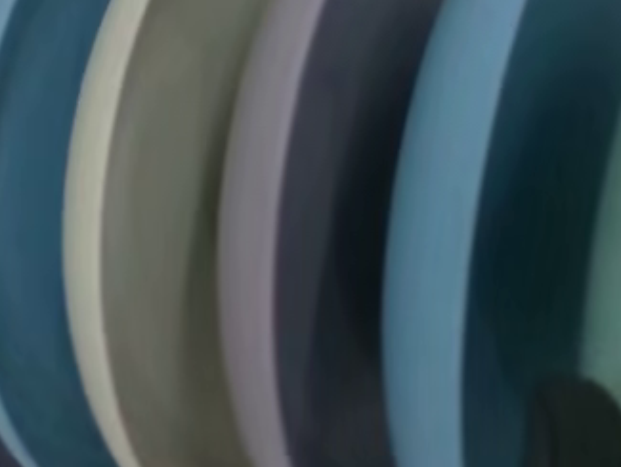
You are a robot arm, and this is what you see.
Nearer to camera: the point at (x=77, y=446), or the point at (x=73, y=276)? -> The point at (x=73, y=276)
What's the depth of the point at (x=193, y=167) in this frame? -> About 25.6 centimetres
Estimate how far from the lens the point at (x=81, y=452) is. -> About 27.9 centimetres
